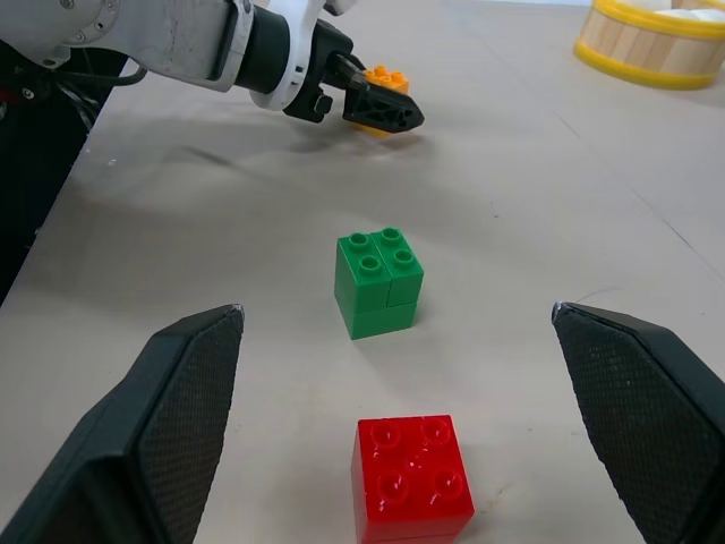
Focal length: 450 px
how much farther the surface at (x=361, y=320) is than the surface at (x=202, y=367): 12.8 centimetres.
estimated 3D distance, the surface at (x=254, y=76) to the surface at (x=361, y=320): 17.5 centimetres.
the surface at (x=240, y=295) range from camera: 22.5 centimetres.
